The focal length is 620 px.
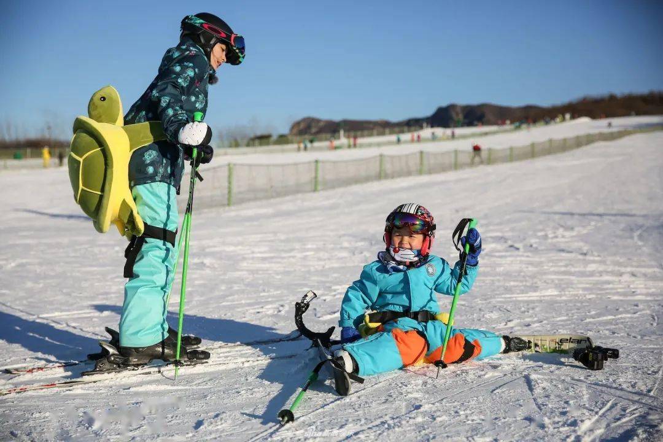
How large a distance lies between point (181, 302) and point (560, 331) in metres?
2.81

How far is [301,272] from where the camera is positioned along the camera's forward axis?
780cm

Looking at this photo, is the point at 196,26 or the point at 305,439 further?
the point at 196,26

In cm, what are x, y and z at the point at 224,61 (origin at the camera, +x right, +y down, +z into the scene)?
(-69, -103, 401)

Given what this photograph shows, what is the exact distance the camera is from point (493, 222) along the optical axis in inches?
526

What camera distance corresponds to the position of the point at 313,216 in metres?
15.0

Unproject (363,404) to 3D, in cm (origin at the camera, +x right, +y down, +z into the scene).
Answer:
(16, 90, 307)

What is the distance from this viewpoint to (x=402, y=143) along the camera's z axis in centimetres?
5600

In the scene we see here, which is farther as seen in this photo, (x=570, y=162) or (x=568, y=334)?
(x=570, y=162)

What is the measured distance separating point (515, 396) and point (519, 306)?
8.32 ft

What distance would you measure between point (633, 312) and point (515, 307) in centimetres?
96

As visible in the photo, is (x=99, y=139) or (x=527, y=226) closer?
(x=99, y=139)

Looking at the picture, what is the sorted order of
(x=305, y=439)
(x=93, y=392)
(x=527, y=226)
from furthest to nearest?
(x=527, y=226) → (x=93, y=392) → (x=305, y=439)

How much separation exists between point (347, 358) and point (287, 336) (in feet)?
4.31

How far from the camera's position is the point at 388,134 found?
7700cm

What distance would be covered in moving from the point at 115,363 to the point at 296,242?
7.34m

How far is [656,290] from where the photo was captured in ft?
21.1

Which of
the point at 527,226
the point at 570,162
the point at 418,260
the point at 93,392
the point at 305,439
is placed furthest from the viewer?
the point at 570,162

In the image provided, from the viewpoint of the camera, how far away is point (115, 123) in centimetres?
358

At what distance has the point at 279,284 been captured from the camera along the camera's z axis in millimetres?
6969

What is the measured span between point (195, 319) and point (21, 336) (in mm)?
1327

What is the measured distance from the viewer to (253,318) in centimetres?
532

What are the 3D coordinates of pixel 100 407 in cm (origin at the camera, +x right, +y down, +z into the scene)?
(-113, 92, 307)
